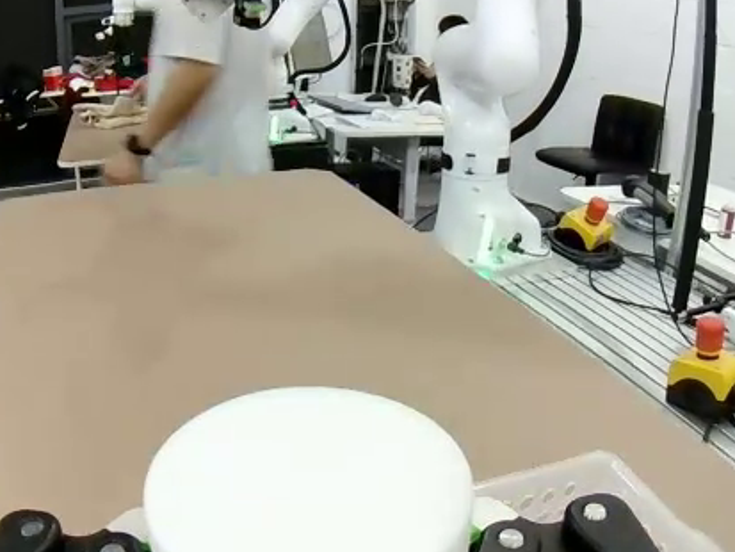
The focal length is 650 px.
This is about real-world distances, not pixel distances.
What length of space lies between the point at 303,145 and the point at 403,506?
2.055 meters

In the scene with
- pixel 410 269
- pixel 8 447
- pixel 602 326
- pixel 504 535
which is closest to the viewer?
pixel 504 535

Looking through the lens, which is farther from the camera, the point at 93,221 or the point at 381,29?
the point at 381,29

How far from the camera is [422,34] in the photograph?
4.934 meters

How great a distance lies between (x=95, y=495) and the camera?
13.25 inches

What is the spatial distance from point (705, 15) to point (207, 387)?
0.714 metres

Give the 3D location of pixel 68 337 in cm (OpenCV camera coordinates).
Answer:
(-25.9, 5.3, 51.7)

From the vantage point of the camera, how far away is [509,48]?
2.932 feet

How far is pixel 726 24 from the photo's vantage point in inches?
99.79

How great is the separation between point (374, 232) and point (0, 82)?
4.057m

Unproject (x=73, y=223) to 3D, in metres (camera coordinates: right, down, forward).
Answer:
(-0.402, -0.073, 0.820)

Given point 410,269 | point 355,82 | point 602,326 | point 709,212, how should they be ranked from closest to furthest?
1. point 410,269
2. point 602,326
3. point 709,212
4. point 355,82

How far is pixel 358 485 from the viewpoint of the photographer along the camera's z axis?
0.100 meters

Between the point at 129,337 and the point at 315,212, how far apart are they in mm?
410

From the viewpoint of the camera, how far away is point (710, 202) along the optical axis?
1.455 m

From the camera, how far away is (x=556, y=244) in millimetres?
1152

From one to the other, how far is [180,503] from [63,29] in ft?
15.645

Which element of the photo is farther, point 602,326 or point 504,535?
point 602,326

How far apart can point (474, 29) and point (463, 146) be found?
0.620 feet

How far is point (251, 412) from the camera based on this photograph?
11.7 centimetres

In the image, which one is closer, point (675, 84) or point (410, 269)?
point (410, 269)

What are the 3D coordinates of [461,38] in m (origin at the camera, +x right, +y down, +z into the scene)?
(0.152, -0.371, 0.959)

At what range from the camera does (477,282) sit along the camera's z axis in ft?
2.192
